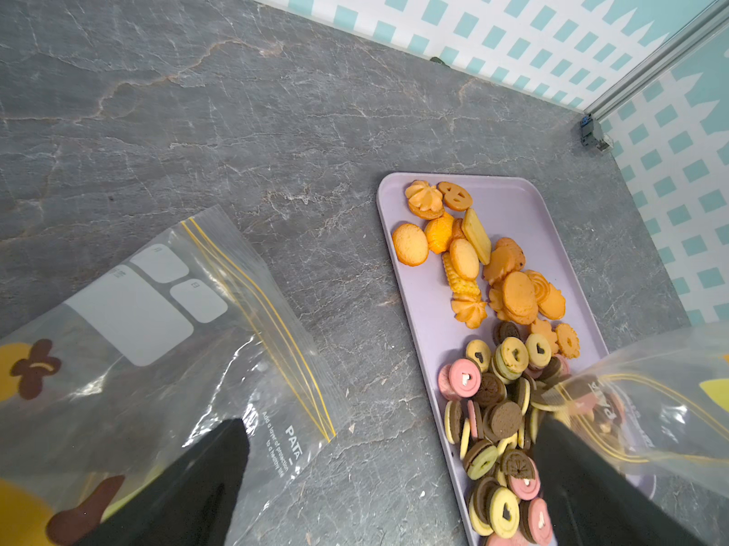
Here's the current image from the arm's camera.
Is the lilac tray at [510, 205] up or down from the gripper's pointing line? down
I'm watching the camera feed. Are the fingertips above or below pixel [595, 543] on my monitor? above
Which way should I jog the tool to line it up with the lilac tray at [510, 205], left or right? right
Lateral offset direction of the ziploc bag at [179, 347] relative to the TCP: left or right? left
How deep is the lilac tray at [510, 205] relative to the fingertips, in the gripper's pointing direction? 34 cm
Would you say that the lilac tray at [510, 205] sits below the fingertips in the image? no
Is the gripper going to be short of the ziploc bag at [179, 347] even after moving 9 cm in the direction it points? no
